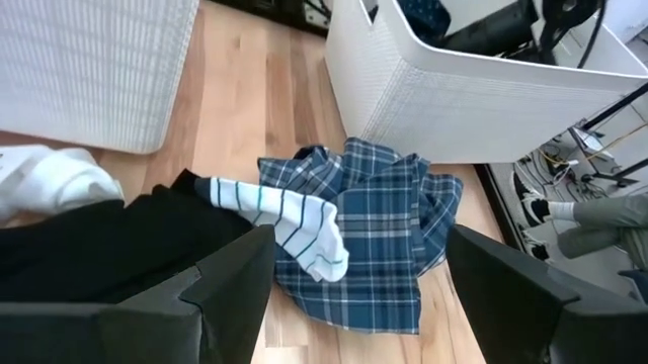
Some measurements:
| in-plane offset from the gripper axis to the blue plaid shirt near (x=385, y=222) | 4.7 cm right, 9.6 cm down |
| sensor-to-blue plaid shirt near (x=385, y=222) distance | 32.6 cm |
